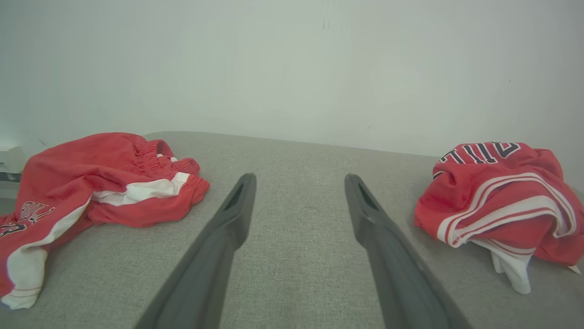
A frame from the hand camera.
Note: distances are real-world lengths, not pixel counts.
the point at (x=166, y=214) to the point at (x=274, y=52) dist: 0.506 m
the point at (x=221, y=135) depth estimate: 0.494 m
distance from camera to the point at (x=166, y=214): 0.238 m
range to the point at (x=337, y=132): 0.682 m
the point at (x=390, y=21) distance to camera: 0.547 m
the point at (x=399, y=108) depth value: 0.650 m
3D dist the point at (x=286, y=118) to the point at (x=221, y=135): 0.232 m
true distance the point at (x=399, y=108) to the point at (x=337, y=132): 0.195 m
